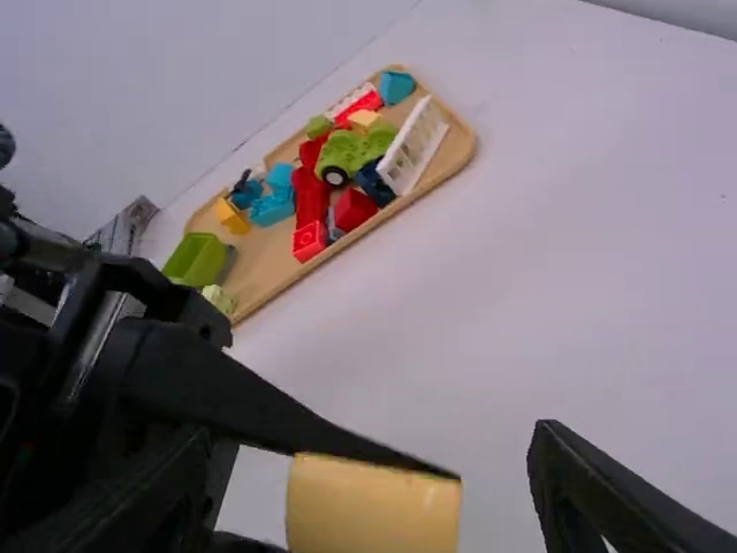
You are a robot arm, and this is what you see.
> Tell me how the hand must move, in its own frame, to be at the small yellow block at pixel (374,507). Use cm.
right by 0.0 cm / down by 0.2 cm / back by 1.3 cm
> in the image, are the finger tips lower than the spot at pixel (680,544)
no
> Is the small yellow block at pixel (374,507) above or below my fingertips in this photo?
below
